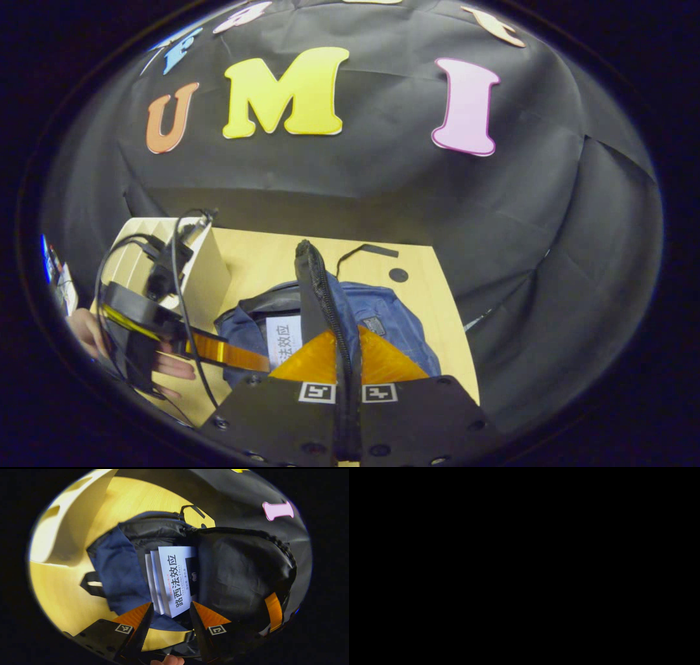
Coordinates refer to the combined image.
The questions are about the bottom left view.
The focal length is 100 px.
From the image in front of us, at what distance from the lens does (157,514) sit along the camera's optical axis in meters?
0.24

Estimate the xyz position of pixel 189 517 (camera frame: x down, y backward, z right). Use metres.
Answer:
(-0.250, -0.363, 0.070)

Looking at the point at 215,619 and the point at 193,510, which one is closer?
the point at 215,619

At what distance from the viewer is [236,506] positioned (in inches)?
11.79

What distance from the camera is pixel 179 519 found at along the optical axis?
292 millimetres

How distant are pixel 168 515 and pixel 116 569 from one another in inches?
9.41

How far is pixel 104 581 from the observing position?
0.541 ft

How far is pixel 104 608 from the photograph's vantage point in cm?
17.2

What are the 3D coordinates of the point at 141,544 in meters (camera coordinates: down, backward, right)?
(-0.063, -0.215, -0.080)

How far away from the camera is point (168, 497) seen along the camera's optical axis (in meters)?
0.29

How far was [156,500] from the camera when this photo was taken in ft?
0.85

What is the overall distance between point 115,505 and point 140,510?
0.08 meters

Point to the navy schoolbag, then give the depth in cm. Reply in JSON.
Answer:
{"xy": [117, 573], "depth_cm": 18.3}

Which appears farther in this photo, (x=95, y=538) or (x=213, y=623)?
(x=95, y=538)

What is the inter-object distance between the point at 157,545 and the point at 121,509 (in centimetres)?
17.2

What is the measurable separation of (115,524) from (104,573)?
144mm

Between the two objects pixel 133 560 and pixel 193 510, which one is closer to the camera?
pixel 133 560

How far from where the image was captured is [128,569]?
20.0 cm

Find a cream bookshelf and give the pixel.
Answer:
[72,526]

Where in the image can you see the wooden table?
(66,600)
